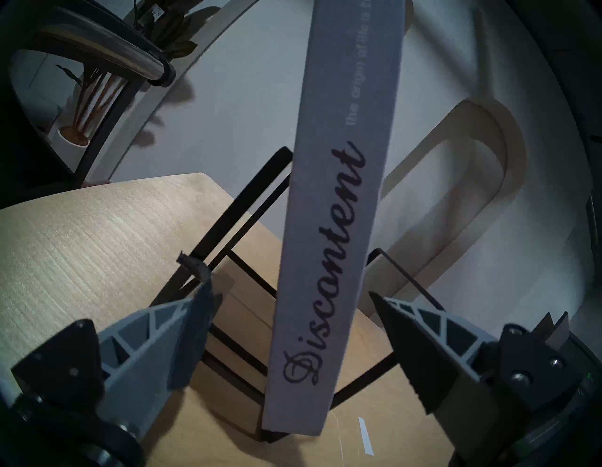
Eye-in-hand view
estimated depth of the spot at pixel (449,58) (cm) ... 109.8
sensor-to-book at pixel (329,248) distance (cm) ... 7.8
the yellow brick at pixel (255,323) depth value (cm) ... Not in this picture.
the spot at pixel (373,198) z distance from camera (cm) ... 7.3
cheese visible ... No.
